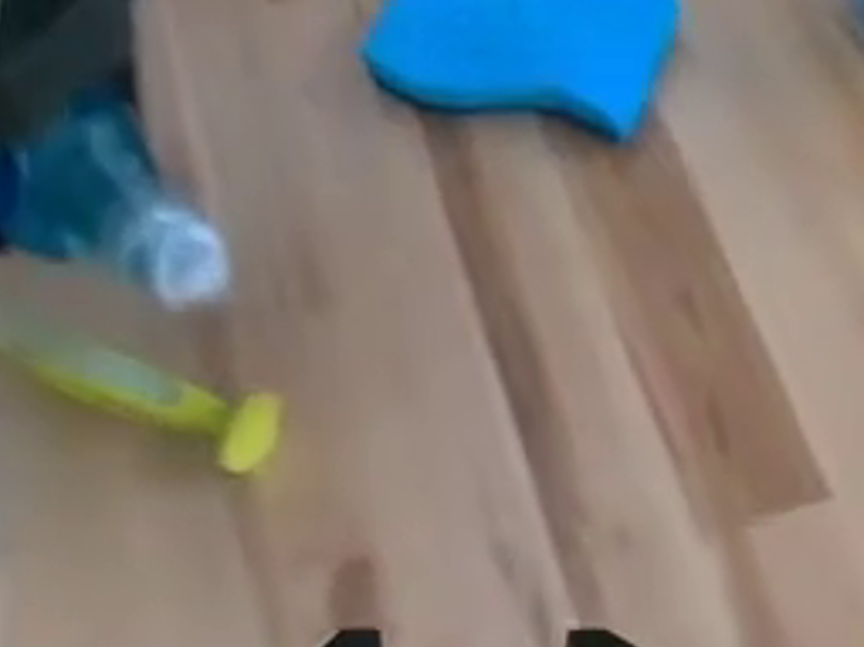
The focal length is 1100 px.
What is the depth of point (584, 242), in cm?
39.1
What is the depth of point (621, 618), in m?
0.34
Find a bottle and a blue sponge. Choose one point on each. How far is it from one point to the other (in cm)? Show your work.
Bottle: pixel (96, 211), depth: about 35.1 cm
Blue sponge: pixel (503, 35), depth: about 41.1 cm
Gap across the image: about 15.9 cm
Depth gap = 41.1 - 35.1 = 6.0 cm
Total distance = sqrt(gap across the image^2 + depth gap^2) = sqrt(15.9^2 + 6.0^2) = 17.0 cm
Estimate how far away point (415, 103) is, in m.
0.42
